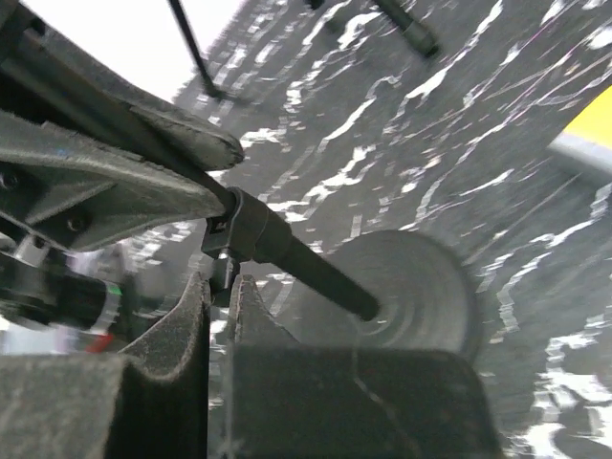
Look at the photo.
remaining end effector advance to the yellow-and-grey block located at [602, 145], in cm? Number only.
7.0
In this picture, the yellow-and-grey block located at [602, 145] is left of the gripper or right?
right
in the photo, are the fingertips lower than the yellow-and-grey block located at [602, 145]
yes
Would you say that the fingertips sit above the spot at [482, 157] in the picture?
no
